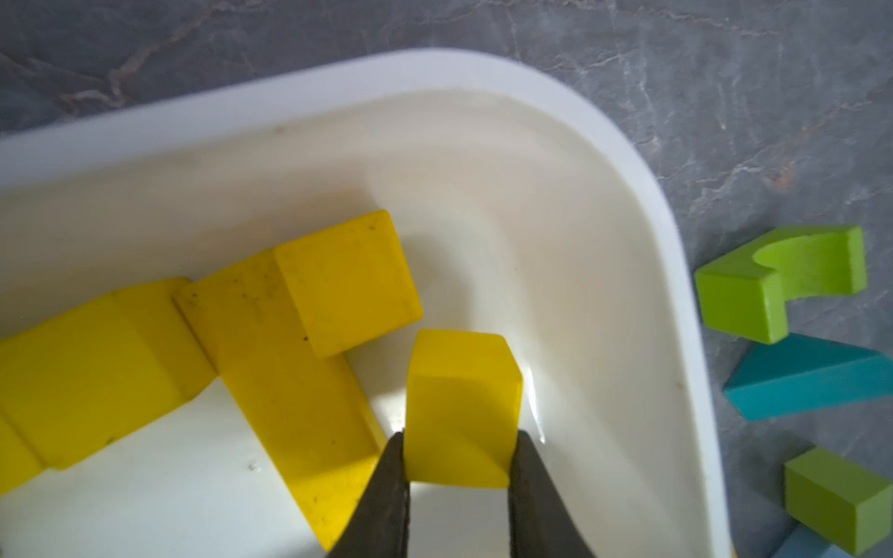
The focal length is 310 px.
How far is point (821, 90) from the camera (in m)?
0.158
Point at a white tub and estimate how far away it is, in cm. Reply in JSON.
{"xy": [485, 222], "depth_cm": 12.1}
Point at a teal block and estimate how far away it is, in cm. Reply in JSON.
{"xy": [798, 375], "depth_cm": 14.3}
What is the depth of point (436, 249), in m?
0.117
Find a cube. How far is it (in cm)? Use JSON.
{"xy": [816, 502], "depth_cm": 16.8}
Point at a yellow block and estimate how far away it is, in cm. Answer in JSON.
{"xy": [463, 384], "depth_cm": 7.7}
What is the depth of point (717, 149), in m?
0.146
